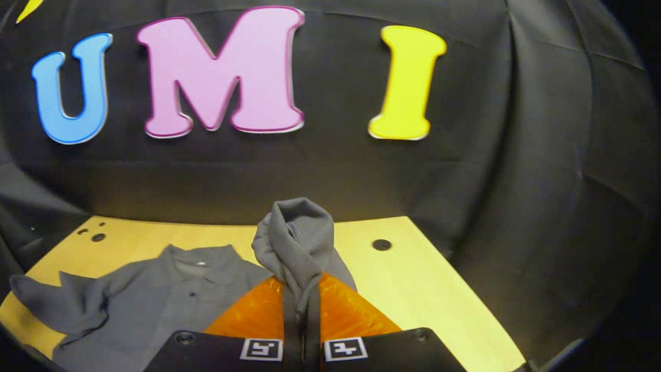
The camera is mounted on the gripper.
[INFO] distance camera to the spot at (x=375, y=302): 41cm
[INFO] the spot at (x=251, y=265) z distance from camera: 48cm
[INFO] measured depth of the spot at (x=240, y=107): 44cm
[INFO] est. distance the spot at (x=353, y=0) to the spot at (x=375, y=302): 67cm
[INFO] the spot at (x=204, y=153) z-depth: 49cm
